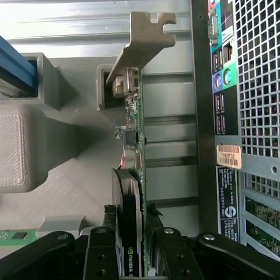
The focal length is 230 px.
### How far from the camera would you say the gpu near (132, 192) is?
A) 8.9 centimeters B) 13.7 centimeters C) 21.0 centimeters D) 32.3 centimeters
B

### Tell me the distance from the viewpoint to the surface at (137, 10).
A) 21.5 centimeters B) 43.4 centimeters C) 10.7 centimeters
A

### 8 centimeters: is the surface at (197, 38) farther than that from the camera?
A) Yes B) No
A

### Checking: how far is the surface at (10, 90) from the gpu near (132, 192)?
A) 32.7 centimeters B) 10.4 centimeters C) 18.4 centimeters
B

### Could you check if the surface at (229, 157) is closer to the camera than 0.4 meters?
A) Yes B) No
A

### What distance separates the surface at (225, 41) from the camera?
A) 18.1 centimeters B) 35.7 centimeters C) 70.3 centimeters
A

